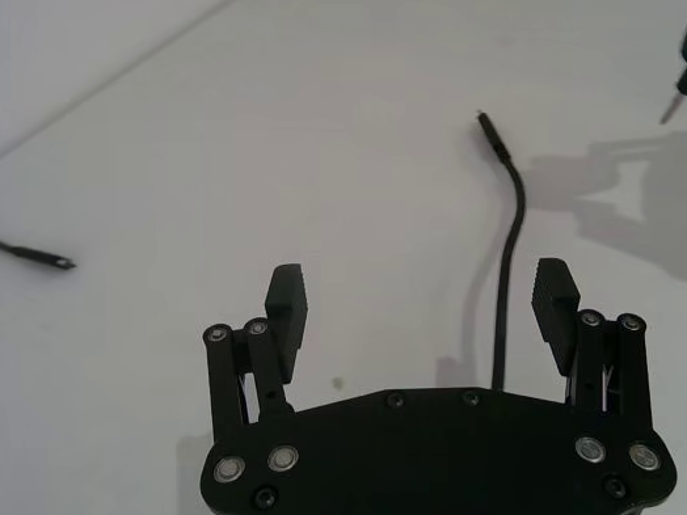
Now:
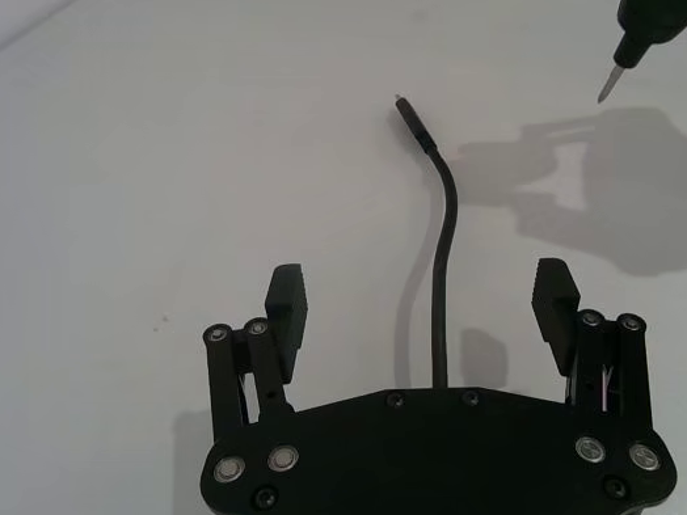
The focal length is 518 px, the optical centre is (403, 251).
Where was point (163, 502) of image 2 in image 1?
hidden
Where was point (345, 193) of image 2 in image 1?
[428, 195]
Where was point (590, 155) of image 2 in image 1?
[653, 172]
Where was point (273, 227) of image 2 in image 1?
[364, 220]
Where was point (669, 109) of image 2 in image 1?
out of view
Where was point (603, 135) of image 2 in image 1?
[667, 155]
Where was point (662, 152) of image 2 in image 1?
out of view
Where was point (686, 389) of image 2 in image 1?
out of view
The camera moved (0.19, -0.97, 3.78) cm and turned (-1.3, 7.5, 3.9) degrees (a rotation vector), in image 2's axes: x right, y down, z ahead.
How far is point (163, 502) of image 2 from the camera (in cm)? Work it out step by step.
Same point in image 1: hidden, so can't triangulate
Depth ≈ 19.3 cm
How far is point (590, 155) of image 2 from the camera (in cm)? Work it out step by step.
Same point in image 1: (653, 172)
Lens distortion: small
With the camera's turn undone = (653, 172) rotated by (1.3, -7.5, -3.9) degrees = (569, 150)
Disparity in x = 569 − 590 = -21 px
Pixels from centre = 569 − 403 = 166 px
Depth = (focal length × move right − pixels from centre × move ahead) / disparity = (518 × 0.19 − 166 × 3.78) / (-21) = (98.42 − 627.48) / (-21) = -529.06 / (-21) = 25.2 cm
